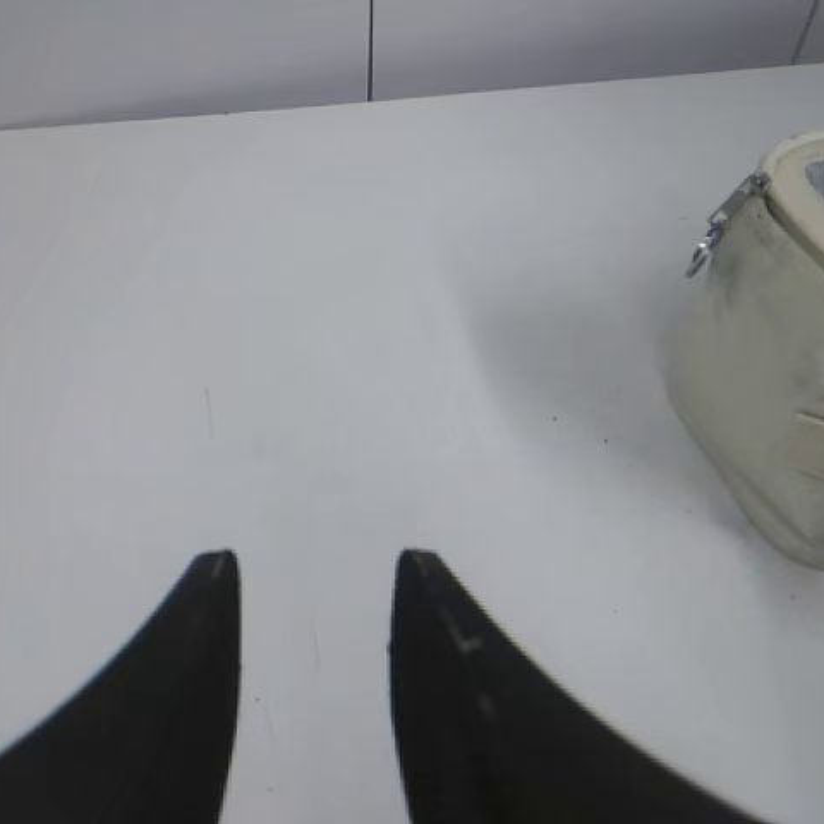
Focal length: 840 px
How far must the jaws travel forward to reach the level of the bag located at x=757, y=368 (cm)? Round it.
25
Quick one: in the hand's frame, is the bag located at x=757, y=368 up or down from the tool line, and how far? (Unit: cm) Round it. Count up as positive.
-5
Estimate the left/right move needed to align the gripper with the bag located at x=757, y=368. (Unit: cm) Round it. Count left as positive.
-20
